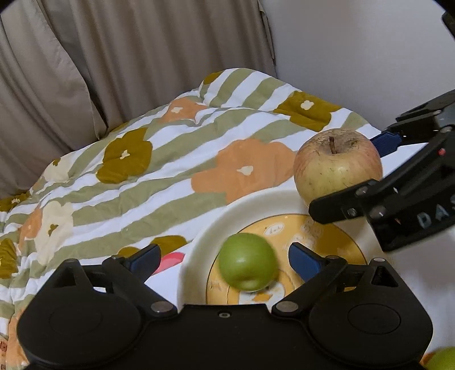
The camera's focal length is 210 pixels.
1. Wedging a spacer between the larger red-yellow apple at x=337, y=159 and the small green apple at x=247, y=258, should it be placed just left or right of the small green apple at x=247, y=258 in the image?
right
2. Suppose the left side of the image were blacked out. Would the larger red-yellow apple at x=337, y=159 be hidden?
no
